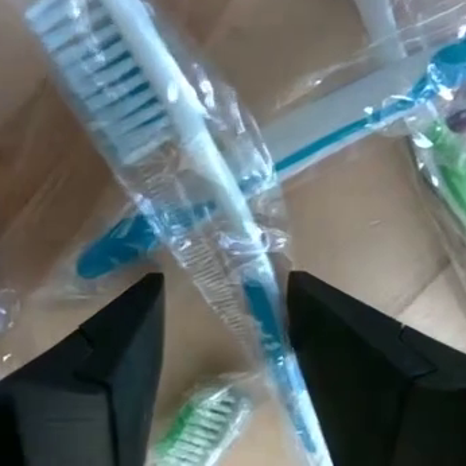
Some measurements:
### Camera-to-blue-handled toothbrush seen at (177, 163) range? Answer in a sentence.
The blue-handled toothbrush seen at (177, 163) is at a depth of 3 inches.

### The blue-handled toothbrush seen at (177, 163) - right of the hand or not?
no

### Should the arm shift up or down, in the image from its camera, to be aimed at the blue-handled toothbrush seen at (177, 163)? Answer in a sentence.
To aim directly at the blue-handled toothbrush seen at (177, 163), the end effector must shift, in its own camera frame, up.

